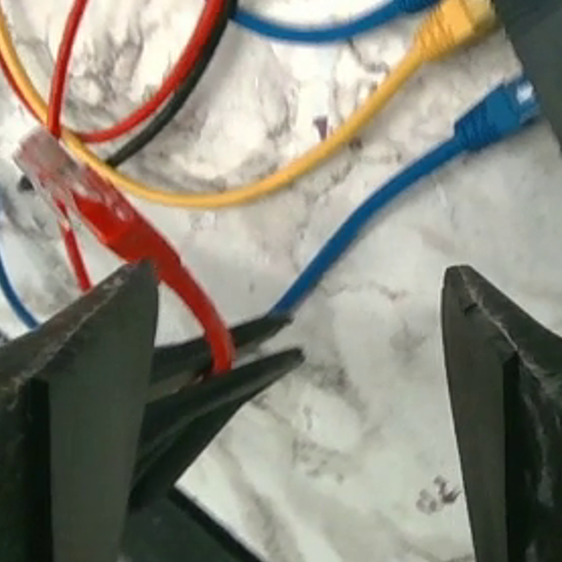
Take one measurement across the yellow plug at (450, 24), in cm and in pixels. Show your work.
Actual size ≈ 1.4 cm
Endpoints: (439, 3), (462, 46)
Apparent size = √((462 − 439)² + (46 − 3)²) = 49 px
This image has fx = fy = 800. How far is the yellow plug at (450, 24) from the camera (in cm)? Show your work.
Distance from the camera = focal length × actual size ÷ apparent size = 800 × 1.4 ÷ 49 = 22.9 cm
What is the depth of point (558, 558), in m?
0.07
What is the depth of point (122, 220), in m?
0.16
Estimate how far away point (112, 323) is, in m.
0.12
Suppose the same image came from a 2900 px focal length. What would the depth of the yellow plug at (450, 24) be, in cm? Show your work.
Distance from the camera = focal length × actual size ÷ apparent size = 2900 × 1.4 ÷ 49 = 82.9 cm
